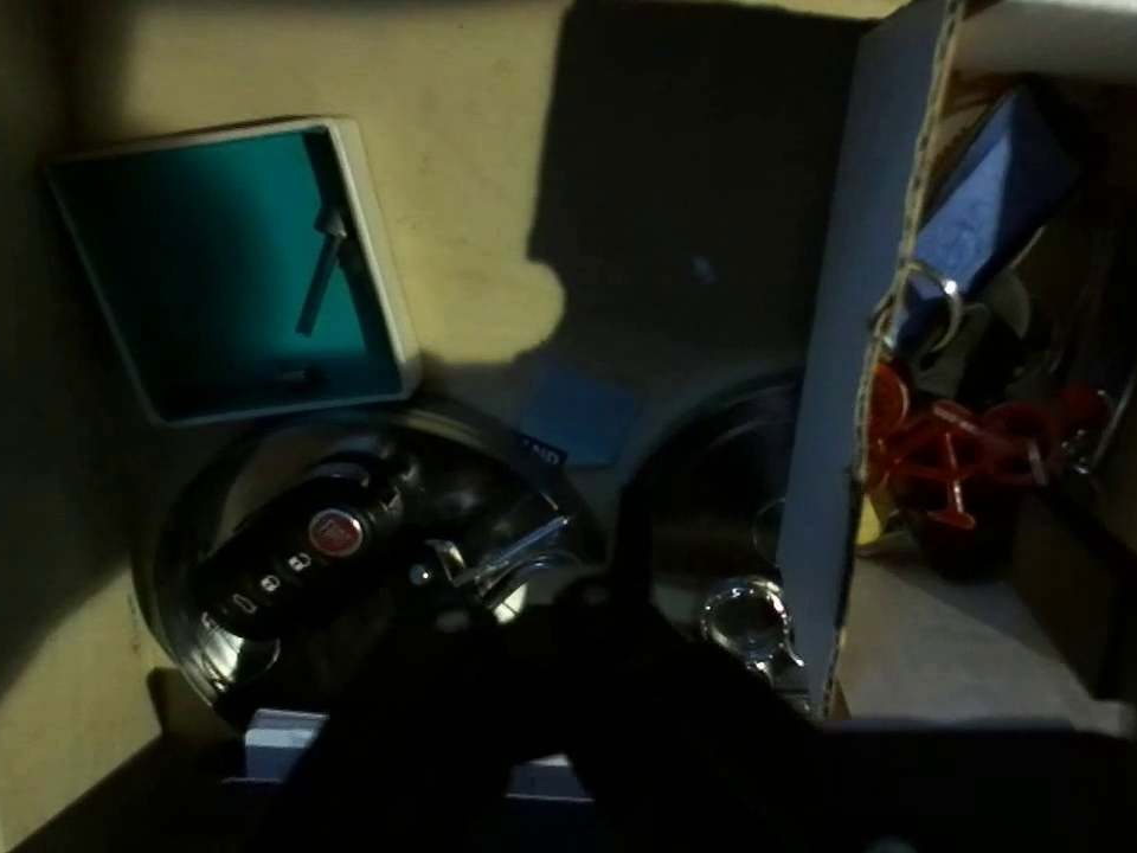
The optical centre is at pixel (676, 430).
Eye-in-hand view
- Give me the signed offset of the car key from the camera along each of the axes x right, y up, z forward, in cm.
= (-10.1, -3.2, 24.3)
